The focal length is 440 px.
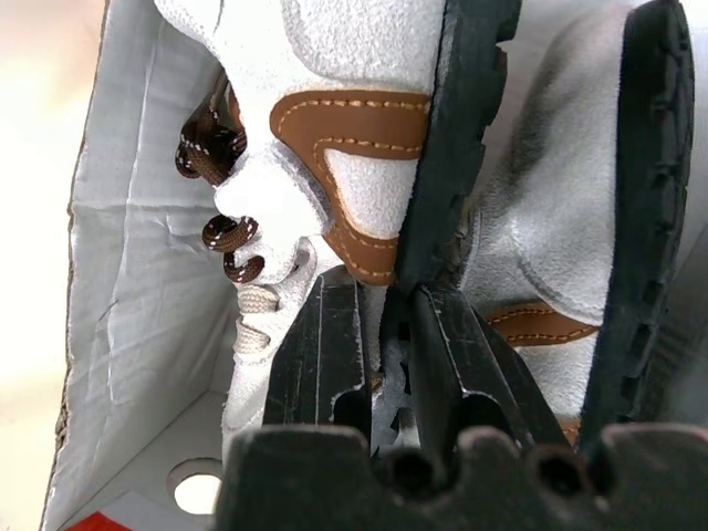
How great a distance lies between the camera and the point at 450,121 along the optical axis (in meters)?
0.07

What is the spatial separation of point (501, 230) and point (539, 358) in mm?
33

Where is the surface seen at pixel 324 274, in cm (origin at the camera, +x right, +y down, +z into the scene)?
(-0.5, 0.2, 9.2)

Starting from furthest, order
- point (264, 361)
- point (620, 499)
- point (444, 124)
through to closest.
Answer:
1. point (264, 361)
2. point (444, 124)
3. point (620, 499)

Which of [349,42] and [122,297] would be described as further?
[122,297]

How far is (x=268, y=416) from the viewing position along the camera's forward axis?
2.38 inches

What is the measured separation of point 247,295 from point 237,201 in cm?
3.0

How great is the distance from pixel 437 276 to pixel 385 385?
1.17 inches

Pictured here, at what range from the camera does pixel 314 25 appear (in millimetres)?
68

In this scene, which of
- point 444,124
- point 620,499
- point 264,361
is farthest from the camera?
point 264,361

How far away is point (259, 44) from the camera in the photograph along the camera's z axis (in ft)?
0.24

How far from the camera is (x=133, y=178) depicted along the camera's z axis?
0.424ft

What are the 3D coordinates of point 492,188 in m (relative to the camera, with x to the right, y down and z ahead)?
(0.031, -0.016, 0.095)

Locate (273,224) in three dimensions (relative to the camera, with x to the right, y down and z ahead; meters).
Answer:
(-0.015, -0.008, 0.088)

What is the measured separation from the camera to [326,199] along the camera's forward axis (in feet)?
0.27

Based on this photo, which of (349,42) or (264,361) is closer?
(349,42)

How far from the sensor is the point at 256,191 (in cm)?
8.3

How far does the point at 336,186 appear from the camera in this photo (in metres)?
0.08

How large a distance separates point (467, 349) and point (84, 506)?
18.6 cm

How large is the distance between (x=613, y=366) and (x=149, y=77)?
136 millimetres

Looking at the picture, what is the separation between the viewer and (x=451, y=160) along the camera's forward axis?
78mm

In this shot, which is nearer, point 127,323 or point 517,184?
point 517,184
